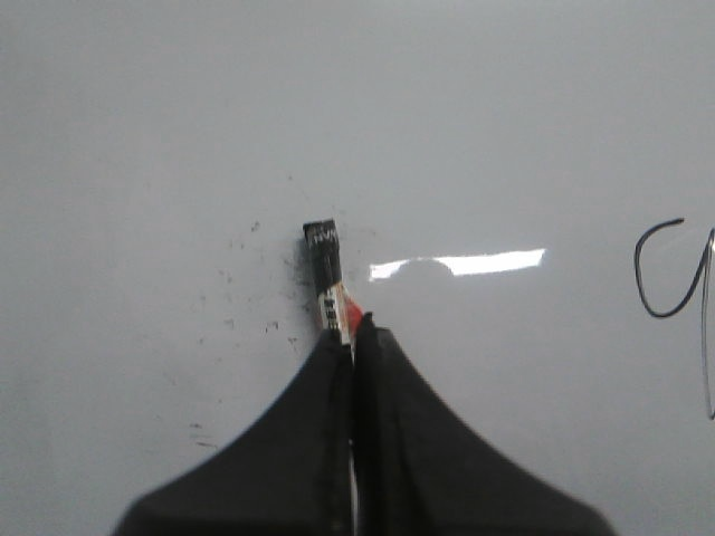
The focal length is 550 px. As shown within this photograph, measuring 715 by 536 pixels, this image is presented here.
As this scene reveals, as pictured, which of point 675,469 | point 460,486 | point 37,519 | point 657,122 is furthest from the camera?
point 657,122

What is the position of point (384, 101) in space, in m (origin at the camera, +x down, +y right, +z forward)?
(-0.098, 0.018, 0.379)

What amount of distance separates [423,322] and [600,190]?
153 millimetres

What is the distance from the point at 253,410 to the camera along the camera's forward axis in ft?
1.154

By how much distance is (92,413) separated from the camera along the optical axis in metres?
0.347

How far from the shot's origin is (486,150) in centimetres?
37.9

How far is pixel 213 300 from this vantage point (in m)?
0.359

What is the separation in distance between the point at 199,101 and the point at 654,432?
37.5cm

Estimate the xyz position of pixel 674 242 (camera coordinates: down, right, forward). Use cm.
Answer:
(0.0, 21.7, 37.9)

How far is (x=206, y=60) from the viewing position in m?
0.378

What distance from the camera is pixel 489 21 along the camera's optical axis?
387 millimetres

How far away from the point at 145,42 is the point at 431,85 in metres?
0.199

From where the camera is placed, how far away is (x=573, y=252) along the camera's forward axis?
37.5cm

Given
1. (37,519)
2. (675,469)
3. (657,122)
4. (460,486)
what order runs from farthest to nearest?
(657,122)
(675,469)
(37,519)
(460,486)

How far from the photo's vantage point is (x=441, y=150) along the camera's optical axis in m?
0.377

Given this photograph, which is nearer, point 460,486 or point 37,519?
point 460,486

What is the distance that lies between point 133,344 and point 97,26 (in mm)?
218

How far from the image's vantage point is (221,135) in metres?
0.373

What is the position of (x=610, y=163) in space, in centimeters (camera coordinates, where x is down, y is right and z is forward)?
(-5.5, 17.5, 38.2)

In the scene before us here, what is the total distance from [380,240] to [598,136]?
0.554 feet

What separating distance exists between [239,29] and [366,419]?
0.341 m

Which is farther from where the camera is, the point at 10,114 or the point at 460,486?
the point at 10,114
